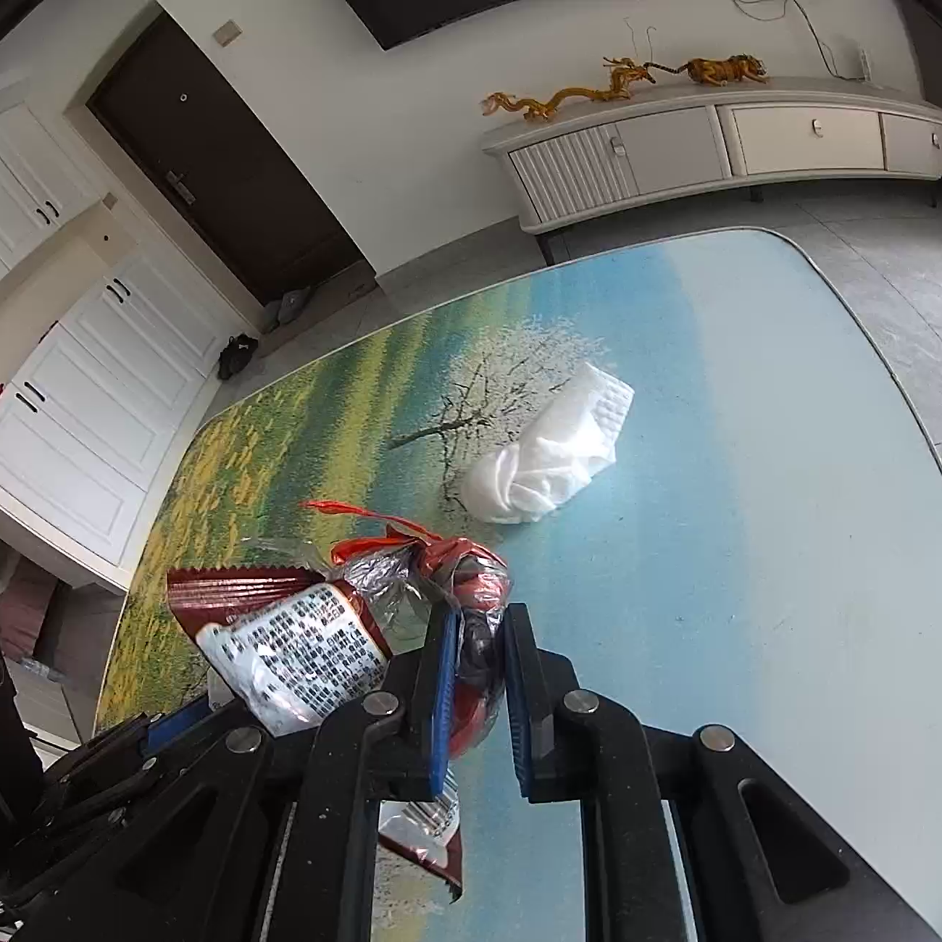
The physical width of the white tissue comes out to 30 millimetres.
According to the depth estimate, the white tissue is 153 millimetres from the camera.
